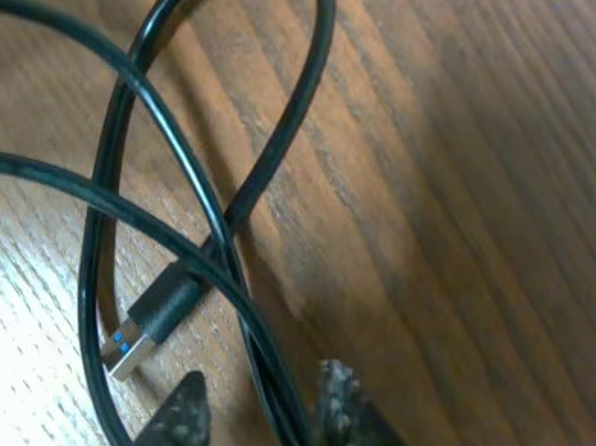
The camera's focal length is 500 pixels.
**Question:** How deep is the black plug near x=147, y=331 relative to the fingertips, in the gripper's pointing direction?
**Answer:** Roughly 2.7cm.

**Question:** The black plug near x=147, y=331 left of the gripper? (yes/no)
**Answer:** Yes.

